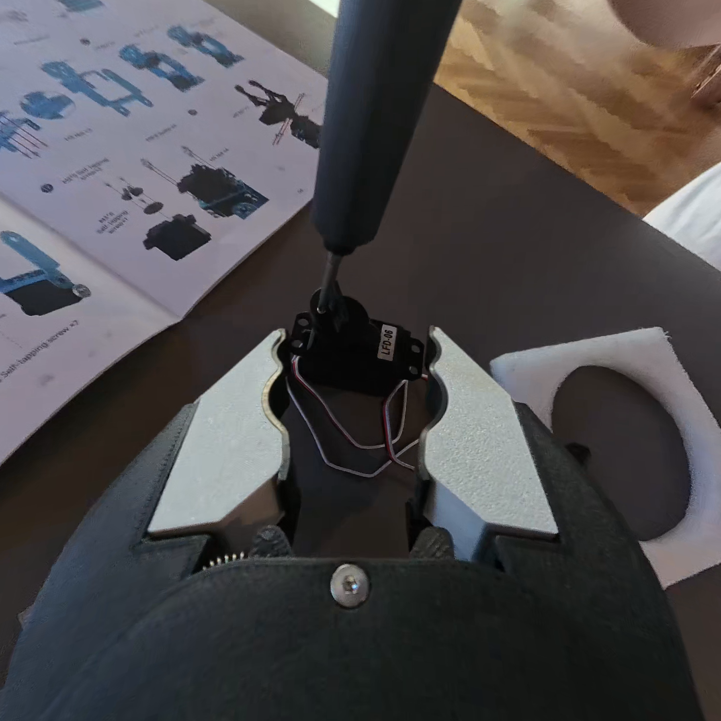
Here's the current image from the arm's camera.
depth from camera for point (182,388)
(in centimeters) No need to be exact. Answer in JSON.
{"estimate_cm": 14}
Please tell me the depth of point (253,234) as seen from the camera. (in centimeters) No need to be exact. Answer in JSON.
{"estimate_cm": 18}
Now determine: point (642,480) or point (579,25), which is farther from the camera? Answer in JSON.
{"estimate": "point (579,25)"}
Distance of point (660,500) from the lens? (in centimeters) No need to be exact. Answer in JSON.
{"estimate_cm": 17}
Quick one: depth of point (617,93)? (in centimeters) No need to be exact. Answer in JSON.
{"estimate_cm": 256}
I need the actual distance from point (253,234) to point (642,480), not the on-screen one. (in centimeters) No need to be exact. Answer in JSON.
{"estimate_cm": 25}
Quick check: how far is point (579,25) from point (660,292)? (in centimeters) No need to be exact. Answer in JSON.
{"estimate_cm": 433}
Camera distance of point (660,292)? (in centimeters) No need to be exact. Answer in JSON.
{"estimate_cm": 23}
